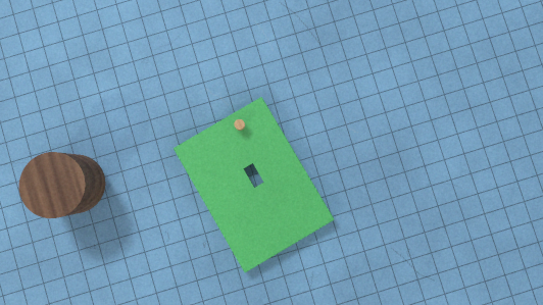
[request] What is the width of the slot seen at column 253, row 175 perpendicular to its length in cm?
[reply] About 0.7 centimeters
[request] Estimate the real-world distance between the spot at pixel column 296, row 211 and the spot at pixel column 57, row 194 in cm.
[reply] About 14.2 centimeters
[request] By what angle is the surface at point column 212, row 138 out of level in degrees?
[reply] About 0 degrees
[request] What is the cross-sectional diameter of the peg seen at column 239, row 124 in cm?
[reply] About 0.6 centimeters
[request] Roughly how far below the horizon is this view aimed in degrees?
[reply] About 88 degrees
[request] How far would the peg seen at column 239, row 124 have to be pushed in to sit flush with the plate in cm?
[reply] About 0.8 centimeters
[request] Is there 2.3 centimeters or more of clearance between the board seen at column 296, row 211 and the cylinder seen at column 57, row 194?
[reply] Yes
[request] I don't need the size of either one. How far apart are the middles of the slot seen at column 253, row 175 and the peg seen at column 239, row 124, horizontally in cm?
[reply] About 3.3 centimeters
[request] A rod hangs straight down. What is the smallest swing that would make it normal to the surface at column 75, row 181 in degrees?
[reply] About 0 degrees
